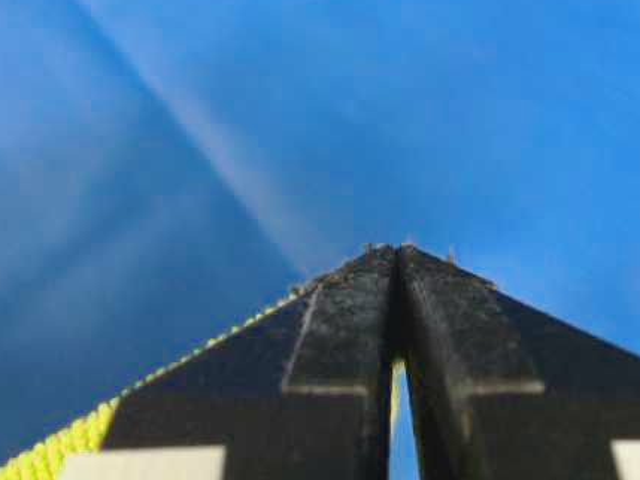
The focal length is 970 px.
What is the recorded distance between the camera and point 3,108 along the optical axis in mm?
304

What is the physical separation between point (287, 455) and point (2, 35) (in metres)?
0.262

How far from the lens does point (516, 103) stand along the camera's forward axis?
11.75 inches

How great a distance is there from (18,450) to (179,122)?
107mm

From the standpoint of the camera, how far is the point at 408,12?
12.05 inches

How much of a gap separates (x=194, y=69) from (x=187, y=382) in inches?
8.82

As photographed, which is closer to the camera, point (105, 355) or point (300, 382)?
point (300, 382)

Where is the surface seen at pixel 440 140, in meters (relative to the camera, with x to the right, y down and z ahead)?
(0.037, -0.031, 0.297)

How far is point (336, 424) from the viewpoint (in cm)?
8.4

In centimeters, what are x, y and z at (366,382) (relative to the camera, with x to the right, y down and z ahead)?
(0.5, 1.4, 9.6)

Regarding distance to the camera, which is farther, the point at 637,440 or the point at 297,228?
the point at 297,228

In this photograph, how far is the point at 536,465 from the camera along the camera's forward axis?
0.078m

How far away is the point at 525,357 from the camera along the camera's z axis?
0.098 metres

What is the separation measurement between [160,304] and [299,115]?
0.071m

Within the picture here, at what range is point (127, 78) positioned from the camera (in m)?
0.305

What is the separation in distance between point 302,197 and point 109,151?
0.199 ft

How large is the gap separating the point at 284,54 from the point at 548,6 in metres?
0.085

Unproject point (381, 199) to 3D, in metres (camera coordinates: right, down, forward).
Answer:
(0.019, -0.012, 0.294)

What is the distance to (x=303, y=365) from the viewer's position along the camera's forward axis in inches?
3.84

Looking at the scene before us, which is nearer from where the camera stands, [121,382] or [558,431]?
[558,431]

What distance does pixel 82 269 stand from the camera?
29.3 cm
